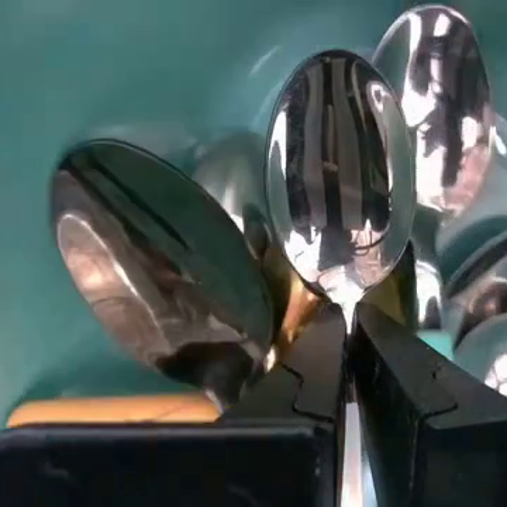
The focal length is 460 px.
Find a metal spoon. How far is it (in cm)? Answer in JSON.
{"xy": [338, 178], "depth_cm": 10.2}
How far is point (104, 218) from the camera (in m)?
0.118
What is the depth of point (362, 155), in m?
0.101
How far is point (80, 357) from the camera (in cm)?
14.5
